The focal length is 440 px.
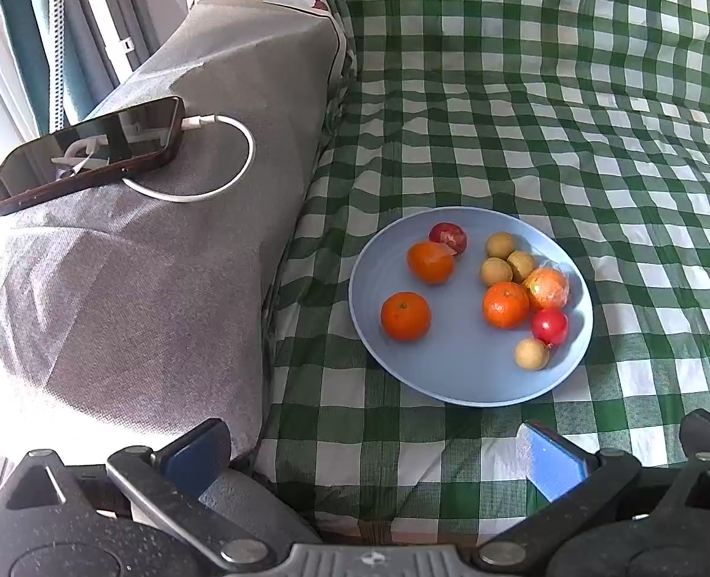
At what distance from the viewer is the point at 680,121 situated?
50.0 cm

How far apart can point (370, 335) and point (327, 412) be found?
62 mm

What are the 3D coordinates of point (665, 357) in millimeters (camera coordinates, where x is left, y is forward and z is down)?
(-257, 294, 54)

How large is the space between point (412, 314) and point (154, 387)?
184mm

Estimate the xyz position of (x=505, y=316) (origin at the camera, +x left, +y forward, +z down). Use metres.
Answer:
(-0.112, 0.312, 0.020)

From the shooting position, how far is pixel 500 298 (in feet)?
1.031

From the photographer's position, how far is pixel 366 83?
58.3 cm

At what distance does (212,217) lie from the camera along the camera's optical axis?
259 mm

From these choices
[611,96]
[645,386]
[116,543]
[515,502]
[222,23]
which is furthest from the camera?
[611,96]

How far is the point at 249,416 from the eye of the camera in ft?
0.819

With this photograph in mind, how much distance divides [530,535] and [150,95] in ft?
1.155

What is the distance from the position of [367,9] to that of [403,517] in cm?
62.6

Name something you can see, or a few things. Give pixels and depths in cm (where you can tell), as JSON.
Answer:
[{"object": "grey armrest", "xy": [152, 254], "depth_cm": 22.4}, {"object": "white charging cable", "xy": [252, 146]}, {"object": "checked cloth", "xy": [654, 189], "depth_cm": 42.3}, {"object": "light blue plate", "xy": [448, 378], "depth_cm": 30.1}, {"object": "phone", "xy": [87, 153], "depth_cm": 24.2}]

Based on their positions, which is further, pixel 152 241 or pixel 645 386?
pixel 645 386

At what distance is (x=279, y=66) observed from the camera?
0.366 meters

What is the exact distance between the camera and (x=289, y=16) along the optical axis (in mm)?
421

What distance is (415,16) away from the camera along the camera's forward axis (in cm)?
54.4

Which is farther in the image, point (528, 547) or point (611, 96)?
point (611, 96)
